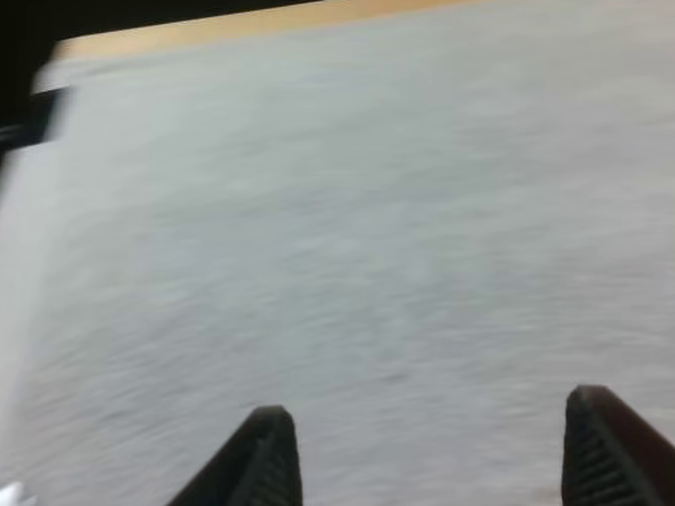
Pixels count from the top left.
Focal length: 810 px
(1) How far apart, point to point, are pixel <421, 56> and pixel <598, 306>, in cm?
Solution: 26.8 centimetres.
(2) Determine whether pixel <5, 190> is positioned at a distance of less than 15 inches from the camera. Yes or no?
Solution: No.
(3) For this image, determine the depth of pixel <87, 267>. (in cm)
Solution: 47.8 centimetres.
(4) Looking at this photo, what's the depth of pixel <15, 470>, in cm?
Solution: 38.2 centimetres.
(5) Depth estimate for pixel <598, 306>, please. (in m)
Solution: 0.399 metres.
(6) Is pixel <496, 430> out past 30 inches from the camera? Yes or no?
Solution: No.
